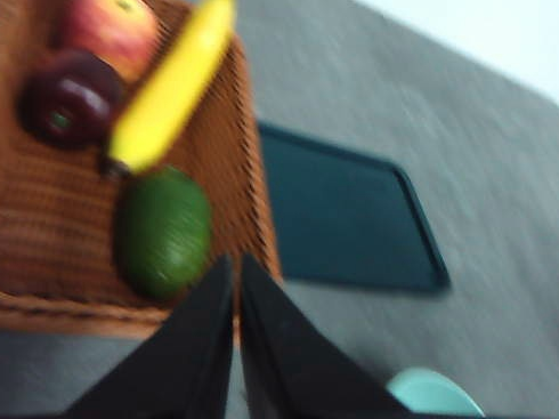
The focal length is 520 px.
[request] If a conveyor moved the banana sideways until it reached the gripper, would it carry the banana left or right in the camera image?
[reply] right
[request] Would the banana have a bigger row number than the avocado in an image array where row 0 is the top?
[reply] no
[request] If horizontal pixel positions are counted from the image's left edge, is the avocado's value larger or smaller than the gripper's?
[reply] smaller
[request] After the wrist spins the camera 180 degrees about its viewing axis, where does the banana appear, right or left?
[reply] right
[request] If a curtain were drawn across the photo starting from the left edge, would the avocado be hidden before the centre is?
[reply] yes
